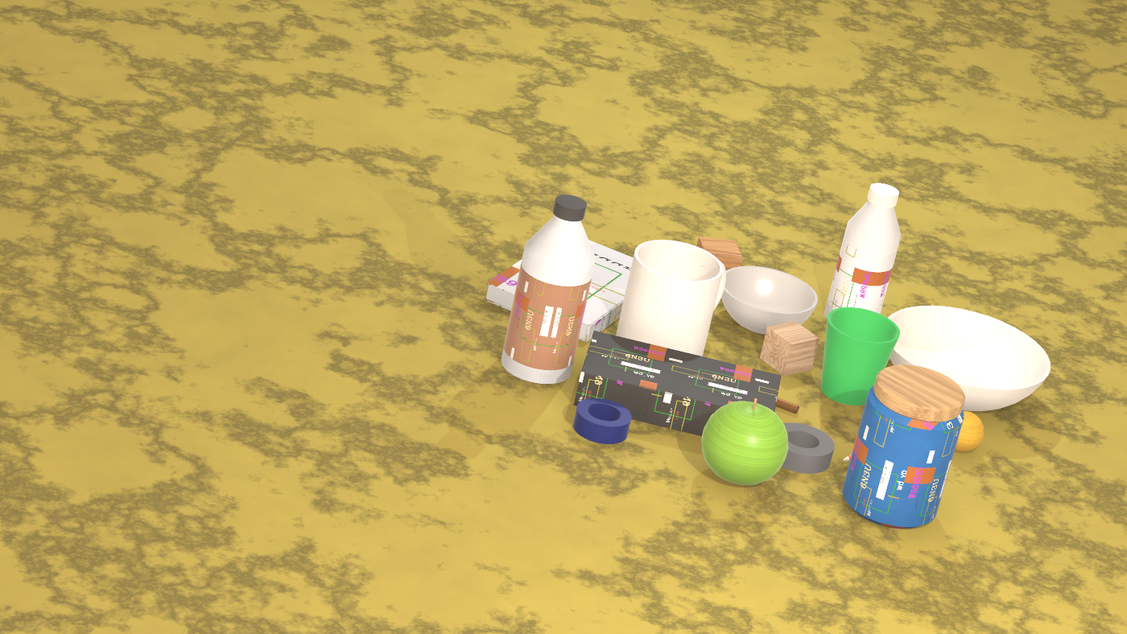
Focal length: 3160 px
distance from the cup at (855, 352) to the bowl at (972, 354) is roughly 20 cm
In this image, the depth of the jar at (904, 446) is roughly 285 cm.
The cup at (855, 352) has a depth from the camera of 306 cm.
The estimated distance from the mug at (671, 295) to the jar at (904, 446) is 31 cm.
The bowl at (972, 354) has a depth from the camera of 321 cm.
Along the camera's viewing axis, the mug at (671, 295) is 304 cm out.
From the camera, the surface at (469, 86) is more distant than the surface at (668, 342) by 55 cm.
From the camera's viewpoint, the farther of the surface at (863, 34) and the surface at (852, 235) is the surface at (863, 34).
